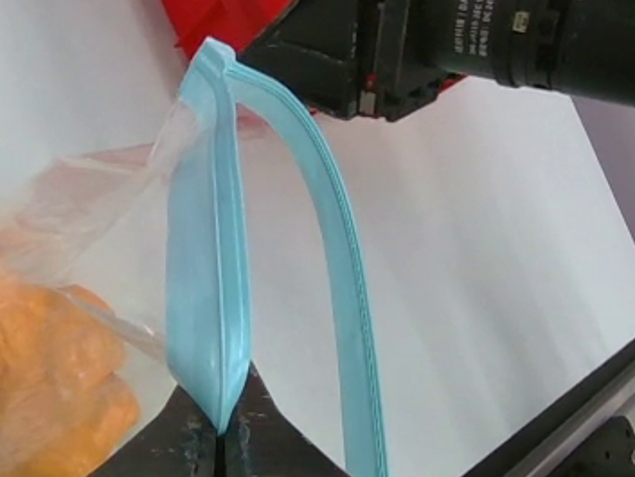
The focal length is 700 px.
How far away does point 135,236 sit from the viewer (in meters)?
0.358

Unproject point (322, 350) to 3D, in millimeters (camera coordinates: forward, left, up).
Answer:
(427, -3, -68)

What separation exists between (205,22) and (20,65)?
102 millimetres

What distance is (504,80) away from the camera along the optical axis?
0.283 meters

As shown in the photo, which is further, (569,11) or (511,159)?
(511,159)

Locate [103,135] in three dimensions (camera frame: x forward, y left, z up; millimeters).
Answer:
(372, 115, 56)

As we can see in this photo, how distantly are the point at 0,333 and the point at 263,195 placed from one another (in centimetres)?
20.6

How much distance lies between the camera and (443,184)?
555 millimetres

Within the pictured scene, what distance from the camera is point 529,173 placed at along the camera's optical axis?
0.641 m

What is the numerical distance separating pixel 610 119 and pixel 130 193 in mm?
564

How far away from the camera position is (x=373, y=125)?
52.3 cm

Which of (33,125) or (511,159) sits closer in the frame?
(33,125)

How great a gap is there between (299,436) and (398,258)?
40.2cm

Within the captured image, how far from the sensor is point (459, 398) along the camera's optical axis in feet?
1.620

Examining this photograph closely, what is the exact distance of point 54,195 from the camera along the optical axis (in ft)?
1.110

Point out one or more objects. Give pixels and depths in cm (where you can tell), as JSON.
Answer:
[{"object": "zip-top bag", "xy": [35, 220], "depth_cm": 32.4}, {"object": "zipper", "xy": [209, 236]}]

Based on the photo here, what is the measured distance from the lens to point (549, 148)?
0.676 metres

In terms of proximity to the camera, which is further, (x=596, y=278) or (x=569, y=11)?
(x=596, y=278)
